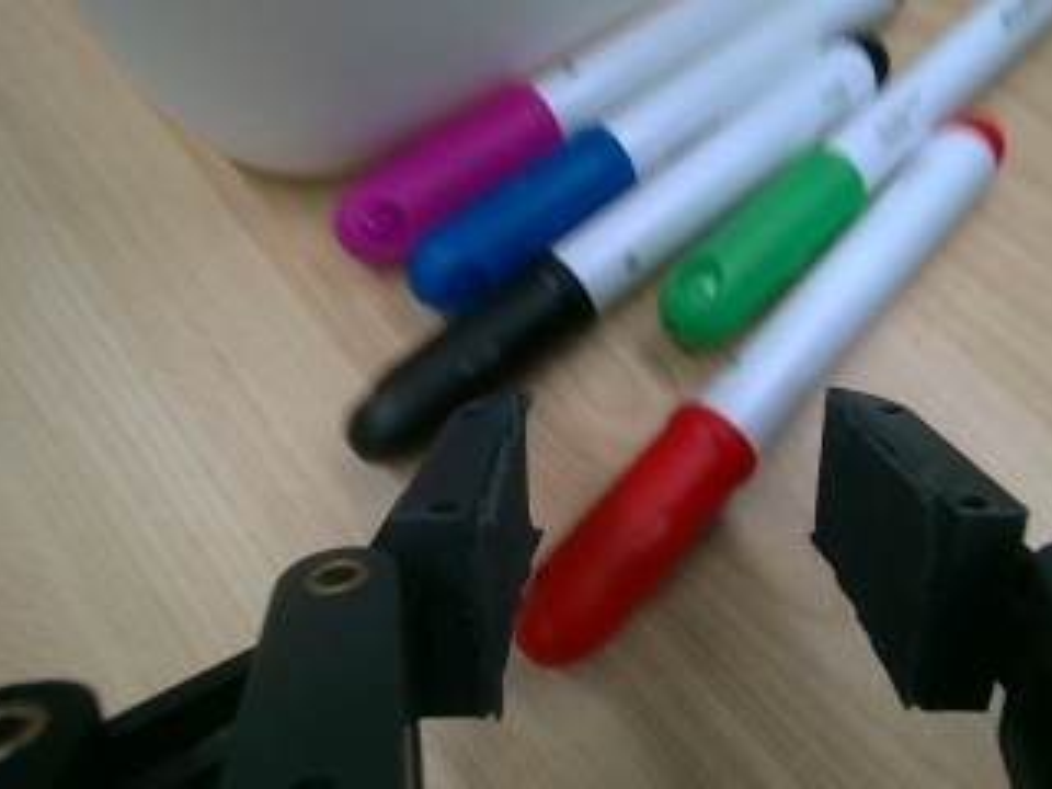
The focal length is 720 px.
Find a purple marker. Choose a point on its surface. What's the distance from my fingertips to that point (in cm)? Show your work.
Where the fingertips would meet: pixel (673, 436), depth ≈ 11.2 cm
Purple marker: pixel (471, 152), depth ≈ 13.5 cm
Forward = object depth - fingertip depth = 13.5 - 11.2 = 2.3 cm
Right of the fingertips ≈ -3.6 cm
Down from the fingertips ≈ -5.2 cm
Total distance = √(forward² + right² + down²) = √(2.3² + (-3.6)² + (-5.2)²) = 6.7 cm
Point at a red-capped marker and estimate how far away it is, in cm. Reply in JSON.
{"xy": [616, 553], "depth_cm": 10.7}
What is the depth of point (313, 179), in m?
0.15
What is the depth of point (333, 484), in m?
0.13
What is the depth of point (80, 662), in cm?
11.4
